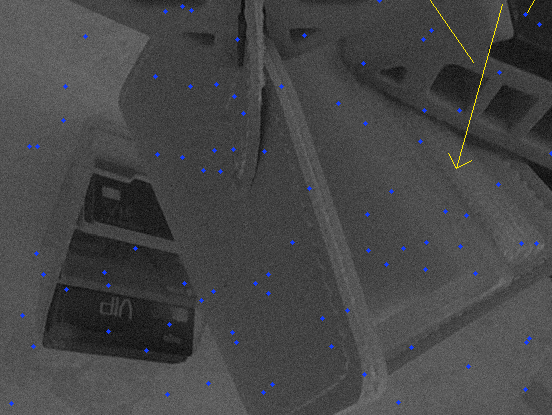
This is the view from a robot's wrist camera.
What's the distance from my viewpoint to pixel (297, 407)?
0.093 m
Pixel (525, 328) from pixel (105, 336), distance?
0.518 m
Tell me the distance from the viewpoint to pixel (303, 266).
0.088 m
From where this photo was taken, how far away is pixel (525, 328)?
0.619 m
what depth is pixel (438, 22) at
0.113 m
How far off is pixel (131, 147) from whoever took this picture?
0.322 m
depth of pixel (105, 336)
0.299 m
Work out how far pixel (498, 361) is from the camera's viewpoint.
0.627 m
